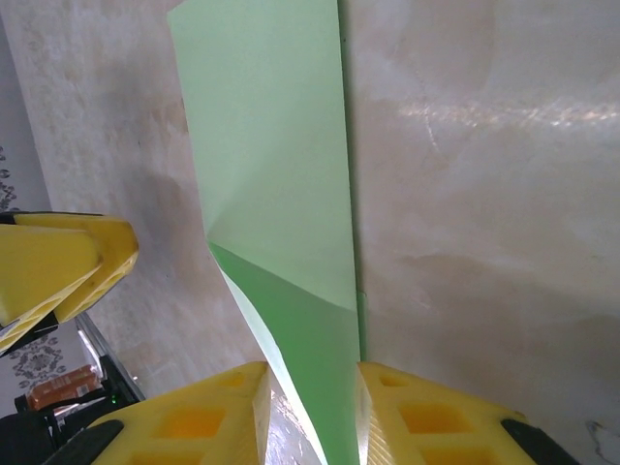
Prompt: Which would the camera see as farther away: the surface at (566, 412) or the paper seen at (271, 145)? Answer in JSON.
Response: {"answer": "paper seen at (271, 145)"}

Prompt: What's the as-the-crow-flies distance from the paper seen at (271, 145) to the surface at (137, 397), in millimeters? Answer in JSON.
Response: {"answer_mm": 406}

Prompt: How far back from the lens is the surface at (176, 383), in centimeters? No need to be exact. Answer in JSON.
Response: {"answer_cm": 29}

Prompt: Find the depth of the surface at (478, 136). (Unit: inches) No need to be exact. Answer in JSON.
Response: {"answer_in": 3}

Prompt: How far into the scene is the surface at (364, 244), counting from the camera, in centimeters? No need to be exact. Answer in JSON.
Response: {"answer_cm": 11}

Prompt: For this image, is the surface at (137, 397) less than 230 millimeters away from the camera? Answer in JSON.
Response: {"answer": false}

